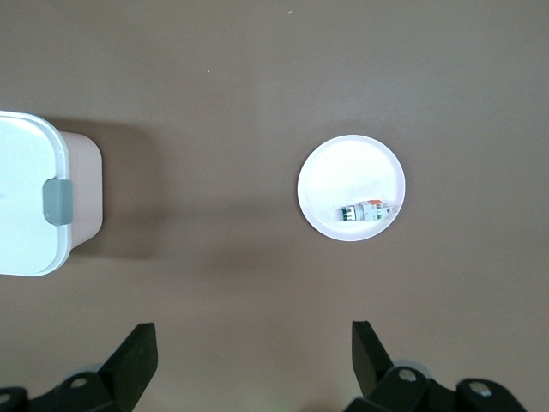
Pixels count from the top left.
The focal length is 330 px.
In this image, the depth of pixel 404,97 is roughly 55.9cm.
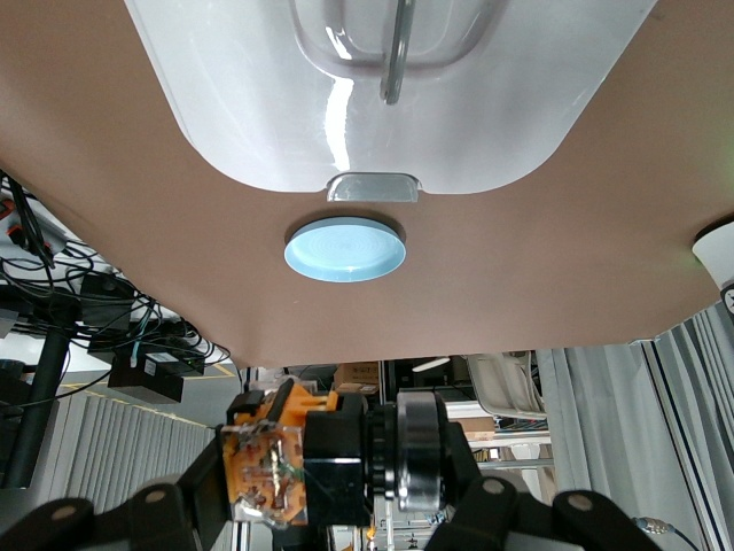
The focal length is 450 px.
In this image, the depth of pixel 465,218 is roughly 62.6cm.
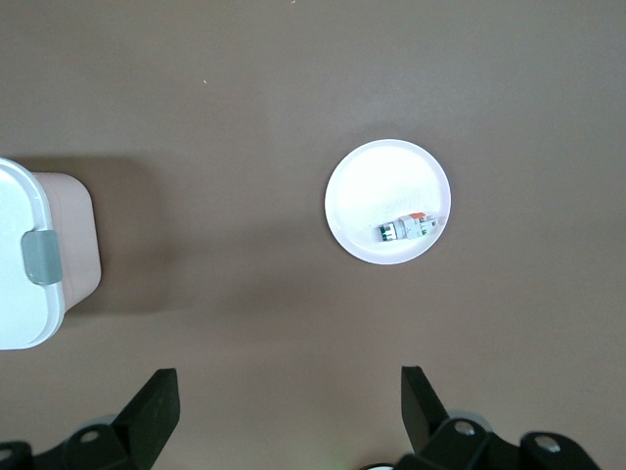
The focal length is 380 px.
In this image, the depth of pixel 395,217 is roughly 57.5cm.
